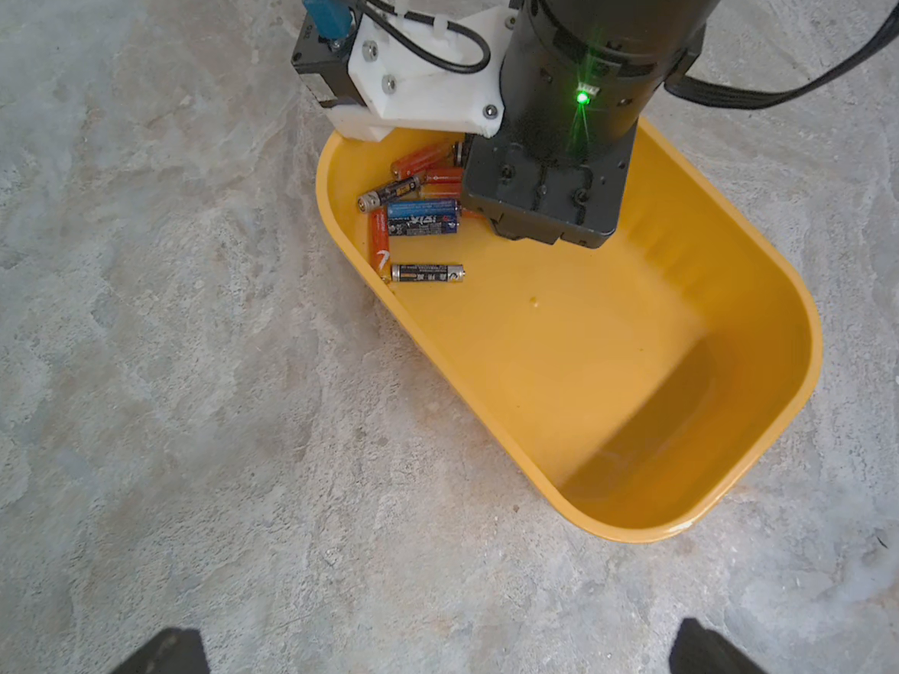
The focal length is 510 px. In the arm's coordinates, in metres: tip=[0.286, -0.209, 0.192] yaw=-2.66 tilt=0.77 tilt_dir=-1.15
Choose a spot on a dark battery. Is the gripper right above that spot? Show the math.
Dark battery: pixel (403, 271)
Where the gripper would land: (426, 563)
Error right in the image ≈ -0.014 m
Error up in the image ≈ 0.150 m
Image right, in the arm's axes = (cos(yaw), sin(yaw)) = (cos(-2.66), sin(-2.66)) = (-0.886, -0.463)
Image up, in the arm's axes = (-sin(yaw), cos(yaw)) = (0.463, -0.886)
Move = error right × image right + error up × image up = -0.014 × (-0.886, -0.463) + 0.150 × (0.463, -0.886) = (0.082, -0.126) m
Target = tip + move = (0.286, -0.209) + (0.082, -0.126) = (0.368, -0.335) m
Length of the move = √(0.082² + (-0.126)²) = 0.150 m
Lined up (within 0.02 m)? 0.150 ≥ 0.02, so no
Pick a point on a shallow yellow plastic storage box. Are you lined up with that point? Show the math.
Shallow yellow plastic storage box: pixel (632, 361)
Where the gripper would land: (426, 563)
Error right in the image ≈ 0.120 m
Error up in the image ≈ 0.102 m
Image right, in the arm's axes = (cos(yaw), sin(yaw)) = (cos(-2.66), sin(-2.66)) = (-0.886, -0.463)
Image up, in the arm's axes = (-sin(yaw), cos(yaw)) = (0.463, -0.886)
Move = error right × image right + error up × image up = 0.120 × (-0.886, -0.463) + 0.102 × (0.463, -0.886) = (-0.059, -0.146) m
Target = tip + move = (0.286, -0.209) + (-0.059, -0.146) = (0.227, -0.355) m
Length of the move = √((-0.059)² + (-0.146)²) = 0.157 m
Lined up (within 0.02 m)? 0.157 ≥ 0.02, so no
